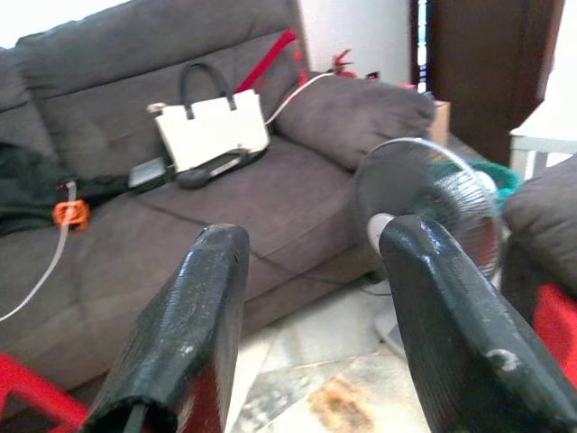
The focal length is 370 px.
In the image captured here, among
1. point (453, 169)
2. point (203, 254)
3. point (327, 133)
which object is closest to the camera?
point (203, 254)

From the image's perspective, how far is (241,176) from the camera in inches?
36.96

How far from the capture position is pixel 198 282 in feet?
0.22

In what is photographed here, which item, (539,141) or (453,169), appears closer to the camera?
(453,169)

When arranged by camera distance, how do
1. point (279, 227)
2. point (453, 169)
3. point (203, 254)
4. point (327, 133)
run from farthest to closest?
1. point (327, 133)
2. point (279, 227)
3. point (453, 169)
4. point (203, 254)

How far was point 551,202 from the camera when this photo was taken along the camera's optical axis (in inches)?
18.43

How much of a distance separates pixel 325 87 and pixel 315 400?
0.87 meters

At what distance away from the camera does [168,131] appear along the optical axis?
39.47 inches

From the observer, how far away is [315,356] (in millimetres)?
976

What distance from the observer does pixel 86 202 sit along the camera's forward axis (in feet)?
3.21

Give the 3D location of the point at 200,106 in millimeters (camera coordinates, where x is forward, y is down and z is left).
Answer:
(1034, -309, 252)

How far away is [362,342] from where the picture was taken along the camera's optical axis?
98.4 cm

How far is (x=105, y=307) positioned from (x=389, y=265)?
0.79 metres

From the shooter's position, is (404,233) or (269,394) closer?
(404,233)

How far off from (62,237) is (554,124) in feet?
4.56

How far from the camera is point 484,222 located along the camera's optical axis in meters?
0.62

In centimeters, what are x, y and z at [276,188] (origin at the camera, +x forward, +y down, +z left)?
(88.9, -6.8, 3.2)

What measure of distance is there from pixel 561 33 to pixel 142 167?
132.5 cm

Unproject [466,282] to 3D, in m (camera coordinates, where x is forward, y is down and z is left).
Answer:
(0.066, 0.012, -0.032)

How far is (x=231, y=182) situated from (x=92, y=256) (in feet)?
1.17

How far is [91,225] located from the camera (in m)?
0.92

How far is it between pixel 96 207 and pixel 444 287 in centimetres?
107.9

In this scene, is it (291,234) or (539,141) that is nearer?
(291,234)
